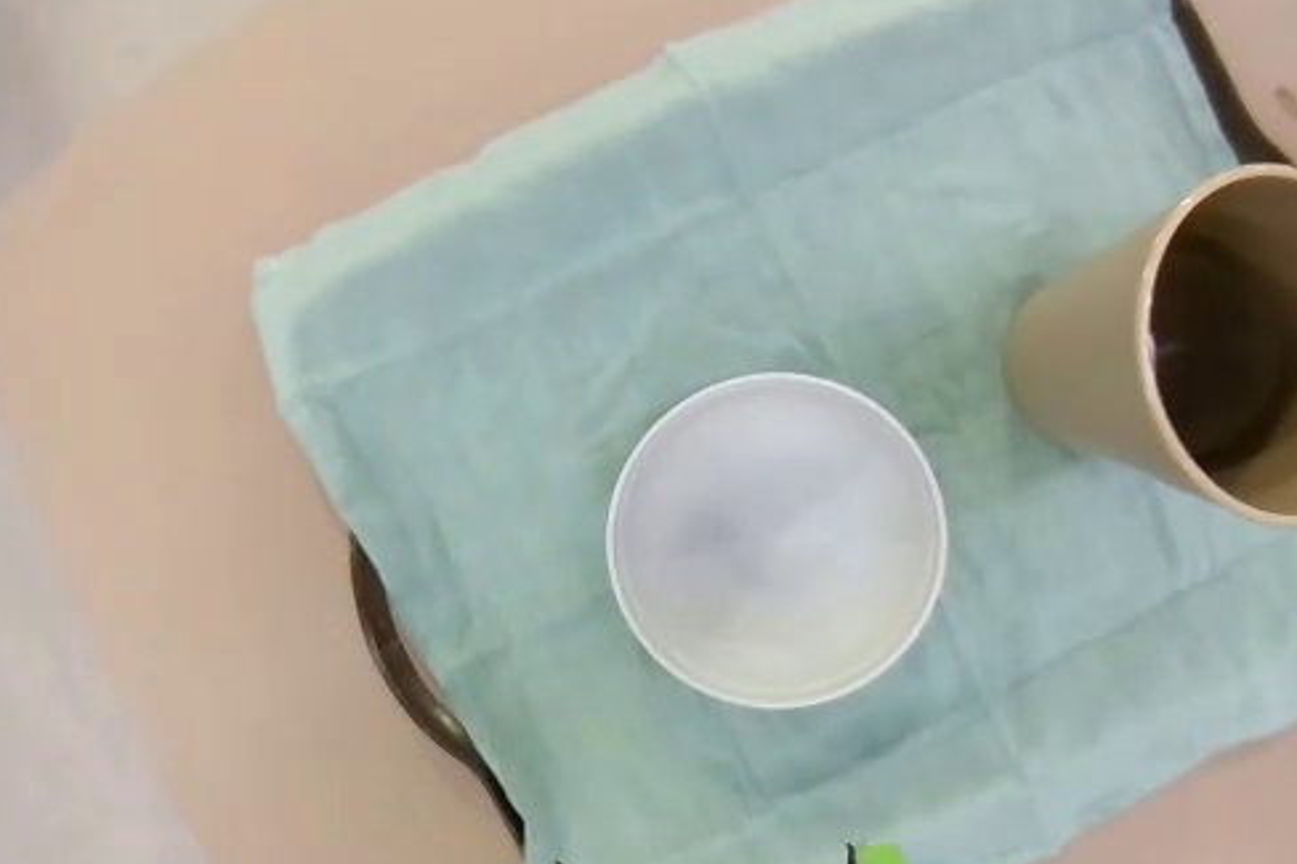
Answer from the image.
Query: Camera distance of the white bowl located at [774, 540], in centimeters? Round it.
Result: 35 centimeters, roughly.
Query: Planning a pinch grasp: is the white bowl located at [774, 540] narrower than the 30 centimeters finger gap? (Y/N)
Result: Y.
